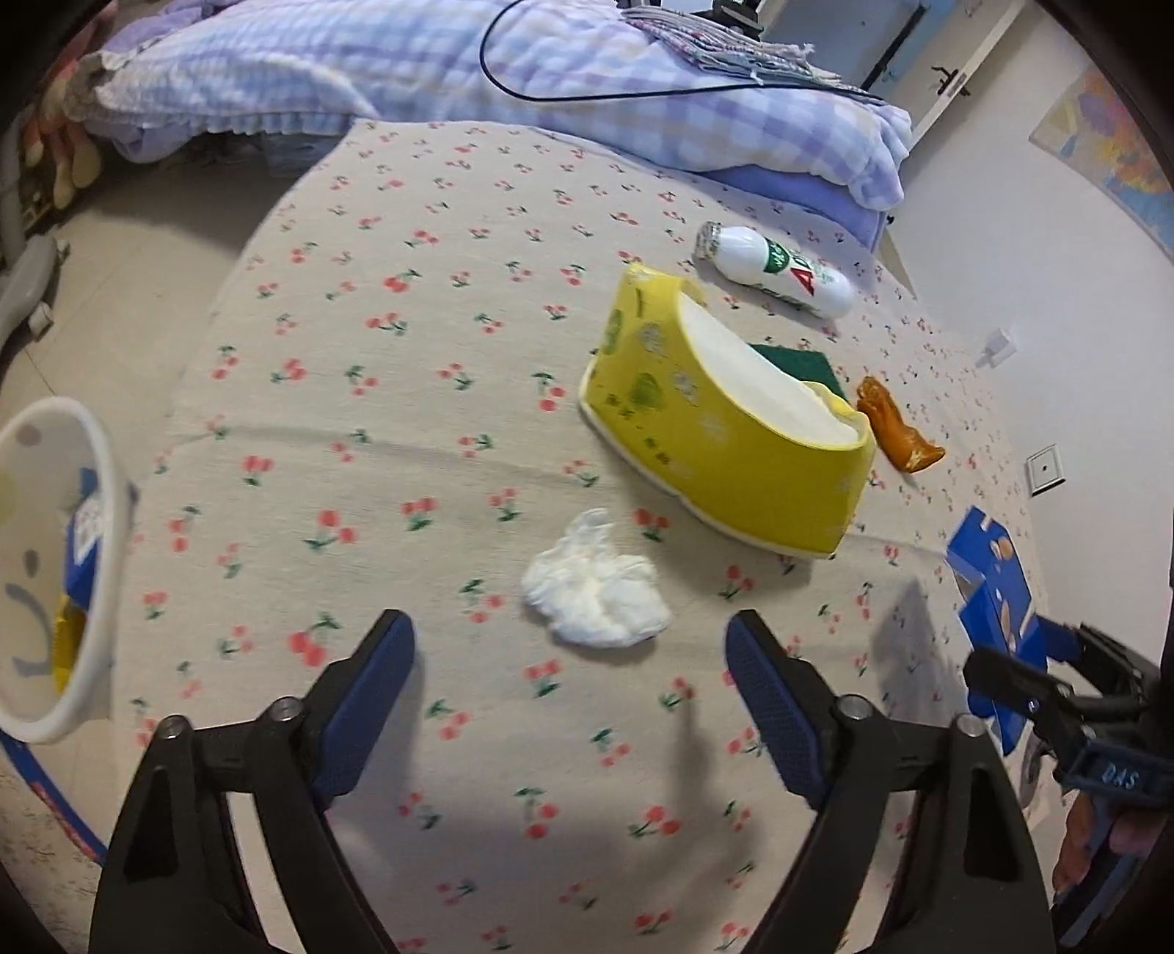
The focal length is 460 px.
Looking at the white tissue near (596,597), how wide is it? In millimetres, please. From the image, the width of the white tissue near (596,597) is estimated at 37 mm.
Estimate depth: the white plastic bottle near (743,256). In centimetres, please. The white plastic bottle near (743,256) is at a depth of 23.5 cm.
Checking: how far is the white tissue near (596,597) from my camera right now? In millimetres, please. The depth of the white tissue near (596,597) is 142 mm.
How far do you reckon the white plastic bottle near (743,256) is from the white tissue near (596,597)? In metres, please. In the real scene, the white plastic bottle near (743,256) and the white tissue near (596,597) are separated by 0.223 m, point to point.
